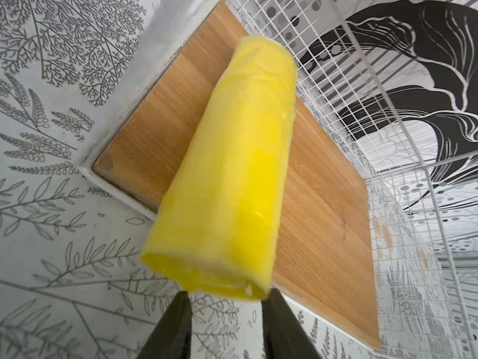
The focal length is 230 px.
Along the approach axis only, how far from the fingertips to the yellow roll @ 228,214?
6 millimetres
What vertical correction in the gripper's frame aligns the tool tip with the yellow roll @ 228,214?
up 36 millimetres
